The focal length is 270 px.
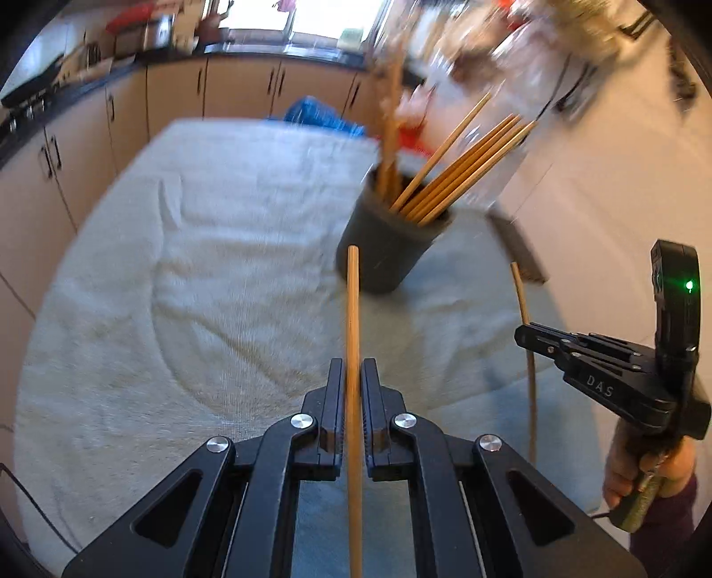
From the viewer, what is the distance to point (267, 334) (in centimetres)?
21.3

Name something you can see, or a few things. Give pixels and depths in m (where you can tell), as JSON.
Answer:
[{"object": "pale towel", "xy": [200, 267], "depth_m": 0.226}, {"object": "dark grey cup", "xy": [392, 240], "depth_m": 0.214}, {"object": "wooden chopstick", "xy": [353, 311]}]

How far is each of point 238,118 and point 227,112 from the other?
0.073m

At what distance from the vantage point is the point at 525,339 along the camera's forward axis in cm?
19.1

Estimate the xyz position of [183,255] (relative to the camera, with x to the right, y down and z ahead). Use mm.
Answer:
(-165, -40, 227)

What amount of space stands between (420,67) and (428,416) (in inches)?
62.53

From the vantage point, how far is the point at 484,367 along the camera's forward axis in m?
0.259

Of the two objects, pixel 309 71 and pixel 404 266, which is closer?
pixel 404 266

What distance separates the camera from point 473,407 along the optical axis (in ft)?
0.747

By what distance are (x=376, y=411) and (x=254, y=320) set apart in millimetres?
160

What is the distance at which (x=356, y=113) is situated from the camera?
3.841ft

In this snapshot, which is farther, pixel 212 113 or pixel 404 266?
pixel 212 113

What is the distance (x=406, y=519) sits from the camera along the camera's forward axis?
0.501 feet

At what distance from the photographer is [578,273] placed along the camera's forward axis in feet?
1.435

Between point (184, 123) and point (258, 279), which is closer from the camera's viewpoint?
point (258, 279)

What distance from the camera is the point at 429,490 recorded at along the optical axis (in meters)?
0.049

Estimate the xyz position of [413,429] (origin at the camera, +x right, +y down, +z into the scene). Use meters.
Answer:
(0.018, 0.040, 0.073)

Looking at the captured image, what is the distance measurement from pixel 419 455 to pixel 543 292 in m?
0.453
